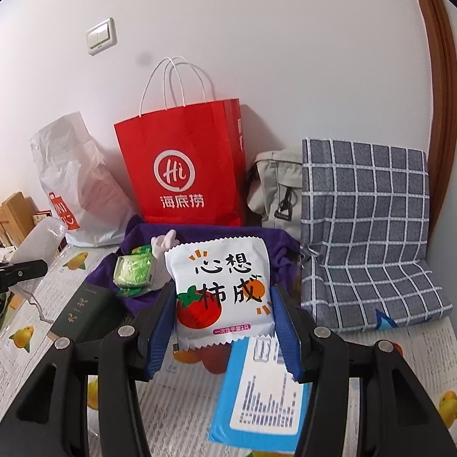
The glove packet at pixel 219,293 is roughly 49 mm across.
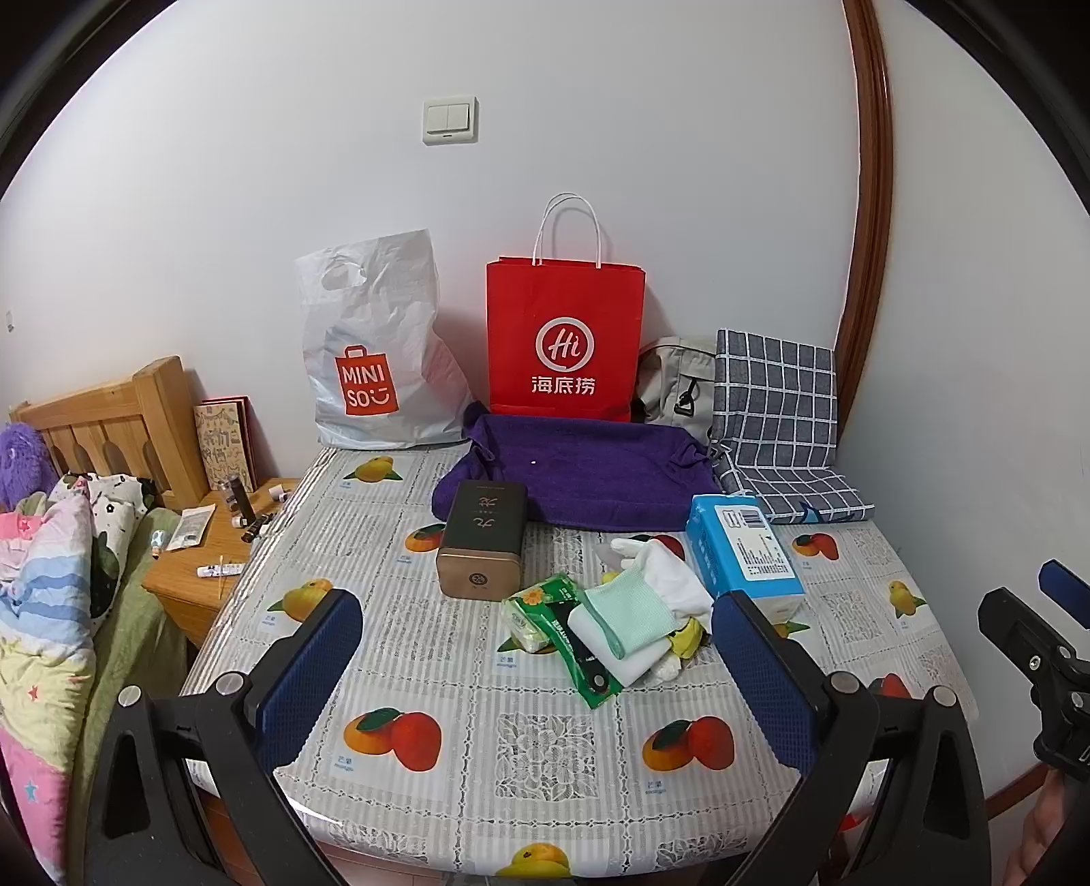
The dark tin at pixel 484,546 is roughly 77 mm across.
